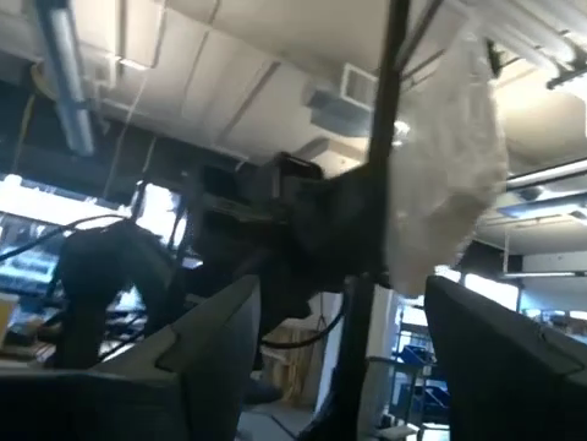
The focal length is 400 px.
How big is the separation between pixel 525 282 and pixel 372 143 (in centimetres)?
623.7

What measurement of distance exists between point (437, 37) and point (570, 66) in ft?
3.337

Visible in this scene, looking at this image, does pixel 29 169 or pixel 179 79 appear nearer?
pixel 179 79

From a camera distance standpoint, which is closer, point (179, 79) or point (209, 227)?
point (209, 227)

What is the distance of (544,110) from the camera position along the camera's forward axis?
3.052m

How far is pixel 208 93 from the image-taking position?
386.0 cm

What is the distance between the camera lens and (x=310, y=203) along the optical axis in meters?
0.240

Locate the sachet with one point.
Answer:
(445, 159)

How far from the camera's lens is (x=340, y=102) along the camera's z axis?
2912 millimetres

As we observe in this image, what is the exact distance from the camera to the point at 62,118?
11.092 ft

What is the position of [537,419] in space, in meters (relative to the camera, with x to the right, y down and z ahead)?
(0.039, 0.032, 0.060)

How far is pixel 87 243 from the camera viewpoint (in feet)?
1.543

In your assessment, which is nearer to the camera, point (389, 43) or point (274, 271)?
point (274, 271)

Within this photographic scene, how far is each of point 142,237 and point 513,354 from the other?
454mm

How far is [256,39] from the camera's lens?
3.030 m

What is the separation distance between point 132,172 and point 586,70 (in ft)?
14.094

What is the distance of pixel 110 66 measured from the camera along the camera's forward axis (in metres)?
3.739

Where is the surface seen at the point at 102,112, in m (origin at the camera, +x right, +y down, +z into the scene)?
(-2.159, -1.224, 4.578)
